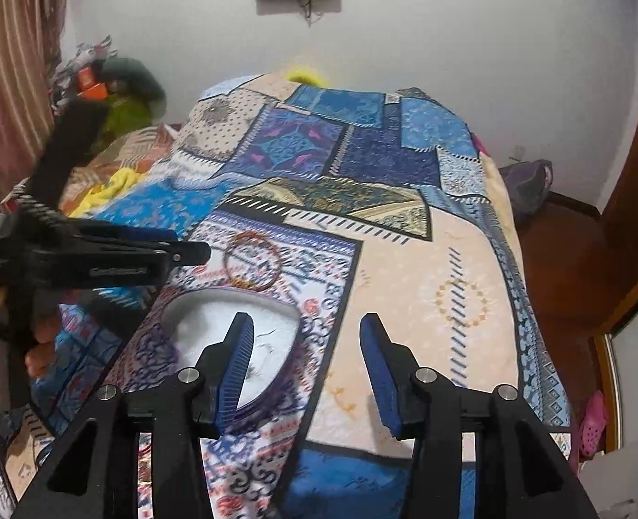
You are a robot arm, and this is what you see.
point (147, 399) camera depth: 6cm.
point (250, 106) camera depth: 59cm.
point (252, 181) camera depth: 42cm.
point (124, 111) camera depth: 120cm.
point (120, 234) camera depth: 19cm.
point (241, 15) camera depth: 100cm.
